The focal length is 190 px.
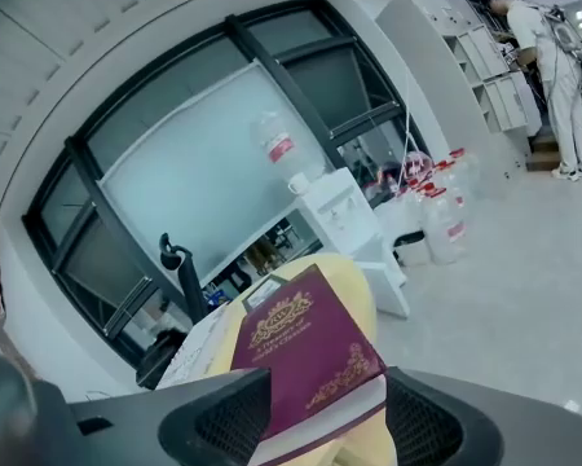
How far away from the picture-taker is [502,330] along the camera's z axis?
45.5 centimetres

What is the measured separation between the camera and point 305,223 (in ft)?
5.90

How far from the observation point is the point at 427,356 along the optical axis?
0.61 m

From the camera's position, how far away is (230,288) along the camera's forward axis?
66.62 inches

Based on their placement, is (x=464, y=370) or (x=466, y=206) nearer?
(x=464, y=370)

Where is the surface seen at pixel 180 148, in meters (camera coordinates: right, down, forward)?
(-0.872, -0.681, 1.480)

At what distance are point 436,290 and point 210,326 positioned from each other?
1.11 m

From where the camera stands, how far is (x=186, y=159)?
149.6 centimetres

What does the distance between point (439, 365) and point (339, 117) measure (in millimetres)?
2066

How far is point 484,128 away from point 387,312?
1570 millimetres

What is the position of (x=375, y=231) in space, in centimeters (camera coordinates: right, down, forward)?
(47.5, -2.2, 104.9)

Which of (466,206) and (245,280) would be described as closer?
(466,206)

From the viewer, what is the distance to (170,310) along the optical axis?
1.56 m

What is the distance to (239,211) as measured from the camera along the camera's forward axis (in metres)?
1.59

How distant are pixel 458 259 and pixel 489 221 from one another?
459mm

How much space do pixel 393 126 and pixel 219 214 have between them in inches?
73.70

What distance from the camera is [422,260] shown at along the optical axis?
1.14 meters

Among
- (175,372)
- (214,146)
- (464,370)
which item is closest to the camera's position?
(175,372)

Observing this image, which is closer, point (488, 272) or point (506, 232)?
point (488, 272)

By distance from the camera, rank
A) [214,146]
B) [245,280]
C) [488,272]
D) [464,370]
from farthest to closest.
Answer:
[245,280], [214,146], [488,272], [464,370]

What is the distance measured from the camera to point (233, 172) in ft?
5.12

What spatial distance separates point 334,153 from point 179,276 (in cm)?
144.7

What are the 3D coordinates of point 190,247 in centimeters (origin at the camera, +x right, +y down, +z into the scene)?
(-80.8, 9.8, 154.7)
